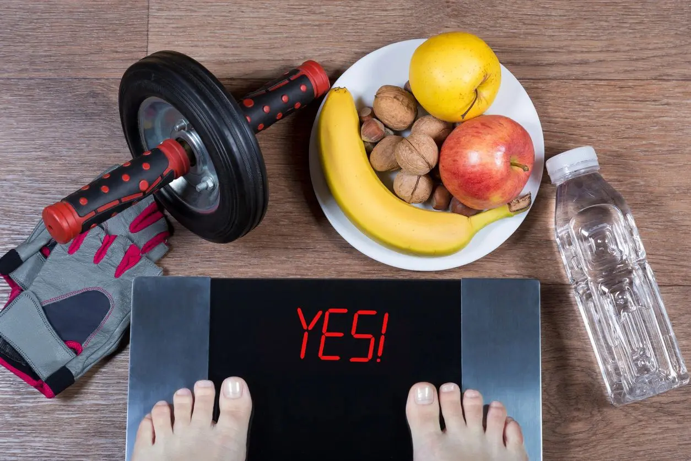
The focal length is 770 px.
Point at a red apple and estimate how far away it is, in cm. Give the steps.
Location: (486, 161)
Endpoints: (449, 191), (524, 130)
Apparent span = √((524 − 449)² + (191 − 130)²) = 97 px
Actual span ≈ 7.3 cm
Depth = focal length × actual span ÷ apparent span = 770 × 7.3 ÷ 97 = 57.9 cm
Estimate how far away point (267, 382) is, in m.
0.538
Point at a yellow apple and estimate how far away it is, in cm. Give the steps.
Location: (454, 76)
Endpoints: (410, 62), (498, 89)
Apparent span = √((498 − 410)² + (89 − 62)²) = 92 px
Actual span ≈ 6.8 cm
Depth = focal length × actual span ÷ apparent span = 770 × 6.8 ÷ 92 = 56.9 cm
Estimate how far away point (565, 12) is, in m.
0.646
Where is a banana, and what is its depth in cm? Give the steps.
Location: (380, 199)
Endpoints: (318, 138), (461, 247)
Apparent span = √((461 − 318)² + (247 − 138)²) = 180 px
Actual span ≈ 13.9 cm
Depth = focal length × actual span ÷ apparent span = 770 × 13.9 ÷ 180 = 59.5 cm
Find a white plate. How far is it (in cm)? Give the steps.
Location: (363, 95)
Endpoints: (361, 59), (484, 254)
Apparent span = √((484 − 361)² + (254 − 59)²) = 231 px
Actual span ≈ 18.2 cm
Depth = focal length × actual span ÷ apparent span = 770 × 18.2 ÷ 231 = 60.7 cm
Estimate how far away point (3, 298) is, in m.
0.626
